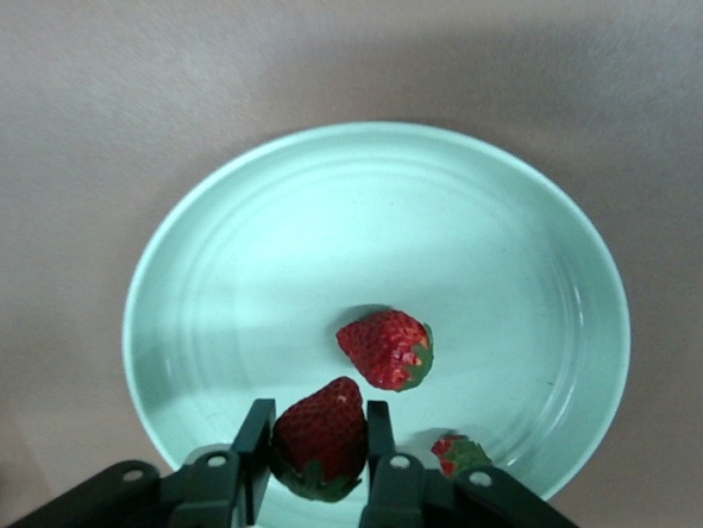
Q1. Range to the point at (x=491, y=470)? Use a full sentence.
A1. Judging by eye, the point at (x=491, y=470) is 4.4 inches from the camera.

Q2. I'd like the distance from the camera to the point at (x=102, y=280). Use a full sentence.
A2. The distance from the camera to the point at (x=102, y=280) is 7.9 inches.

Q3. I want the depth gap: how far behind the point at (x=642, y=92) is the point at (x=106, y=261)? Use a full sentence.
A3. Measured from the camera, the point at (x=106, y=261) sits behind the point at (x=642, y=92) by 1.2 inches.

Q4. 20 inches: is the point at (x=306, y=101) farther than that from the camera? Write 1 for yes and 0 for no.
A4. 0

Q5. Give the depth of the point at (x=171, y=289) relative to the camera. Use a full sentence.
A5. Looking through the camera, the point at (x=171, y=289) is about 7.2 inches away.

